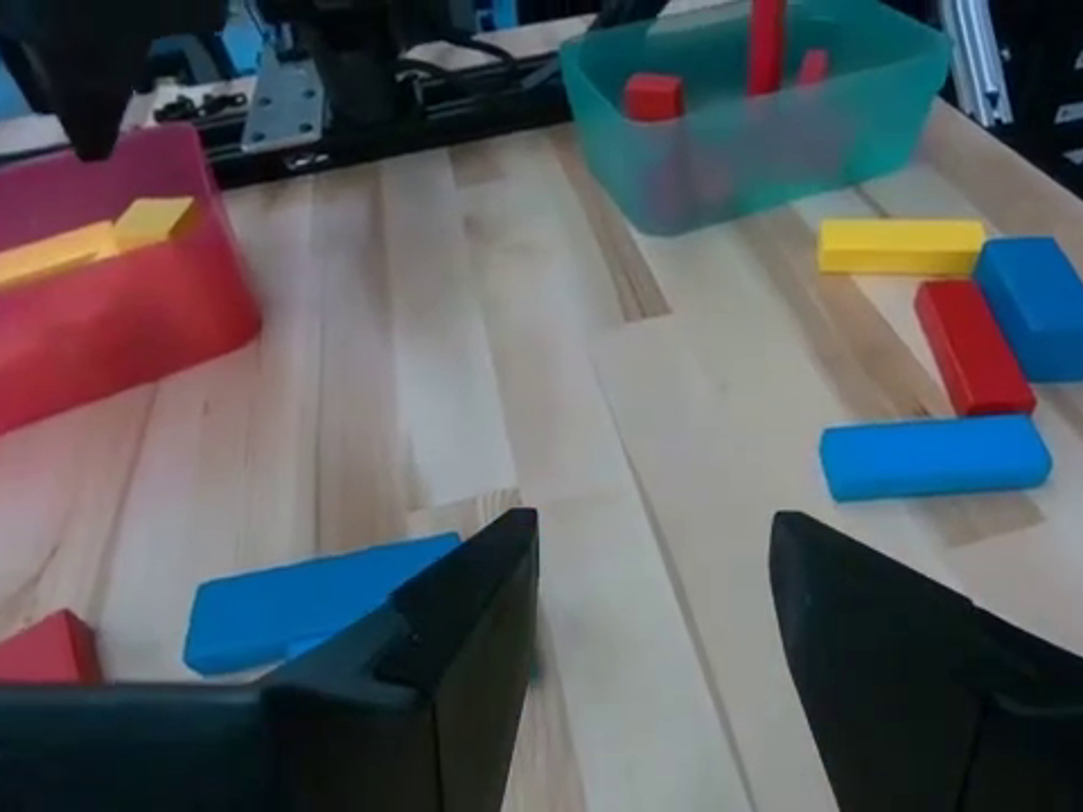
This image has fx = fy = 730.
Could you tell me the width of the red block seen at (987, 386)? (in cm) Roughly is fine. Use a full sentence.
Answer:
The width across the red block seen at (987, 386) works out to 3 cm.
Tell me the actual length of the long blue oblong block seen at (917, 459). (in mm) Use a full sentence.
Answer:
Measured along its longest side, the long blue oblong block seen at (917, 459) is about 78 mm.
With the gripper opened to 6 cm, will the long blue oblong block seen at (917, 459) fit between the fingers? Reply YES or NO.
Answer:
YES
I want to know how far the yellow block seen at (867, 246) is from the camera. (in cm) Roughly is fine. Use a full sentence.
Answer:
The distance between the lens and the yellow block seen at (867, 246) is 34 cm.
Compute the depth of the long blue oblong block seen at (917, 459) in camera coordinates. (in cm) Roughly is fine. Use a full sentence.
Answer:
The long blue oblong block seen at (917, 459) lies at roughly 26 cm from the camera.
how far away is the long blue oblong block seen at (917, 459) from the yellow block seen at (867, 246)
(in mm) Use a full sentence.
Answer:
The yellow block seen at (867, 246) and the long blue oblong block seen at (917, 459) are 130 mm apart.
